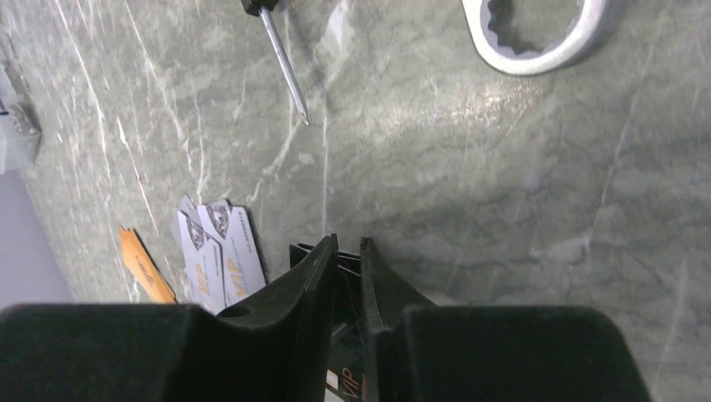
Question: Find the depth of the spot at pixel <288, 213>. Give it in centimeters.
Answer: 18 centimeters

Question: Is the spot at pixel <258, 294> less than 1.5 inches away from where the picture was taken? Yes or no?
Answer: no

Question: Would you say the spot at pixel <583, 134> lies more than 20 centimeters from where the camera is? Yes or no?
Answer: no

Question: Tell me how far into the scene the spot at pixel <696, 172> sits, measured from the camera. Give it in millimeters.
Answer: 82 millimeters

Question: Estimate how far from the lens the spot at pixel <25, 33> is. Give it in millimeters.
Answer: 350 millimeters

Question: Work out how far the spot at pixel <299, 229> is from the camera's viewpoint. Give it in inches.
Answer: 7 inches

